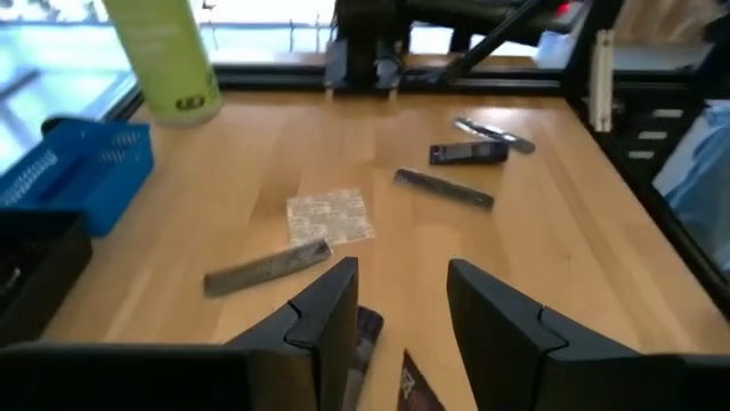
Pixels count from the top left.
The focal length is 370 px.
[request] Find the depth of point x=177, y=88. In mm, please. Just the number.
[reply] 518
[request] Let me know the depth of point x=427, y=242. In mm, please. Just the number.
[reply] 401
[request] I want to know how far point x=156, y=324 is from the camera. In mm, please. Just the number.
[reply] 327
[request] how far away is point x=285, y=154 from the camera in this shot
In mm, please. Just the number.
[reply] 511
